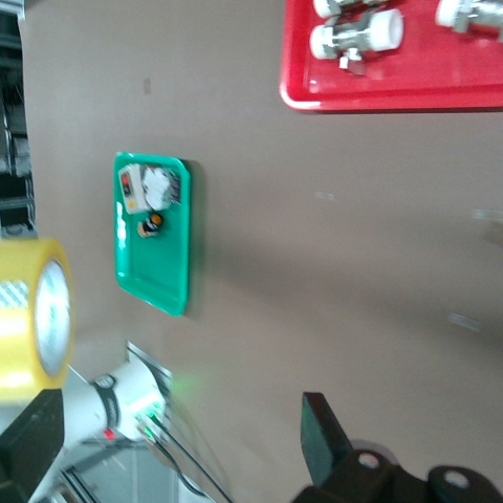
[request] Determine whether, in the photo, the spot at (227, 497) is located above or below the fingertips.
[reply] The spot at (227, 497) appears below the fingertips in the photo.
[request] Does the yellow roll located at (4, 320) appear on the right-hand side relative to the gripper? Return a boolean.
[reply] false
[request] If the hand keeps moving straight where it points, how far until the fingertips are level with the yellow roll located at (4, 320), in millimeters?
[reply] It's 77 mm.
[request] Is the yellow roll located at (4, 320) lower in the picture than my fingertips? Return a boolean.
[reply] False.
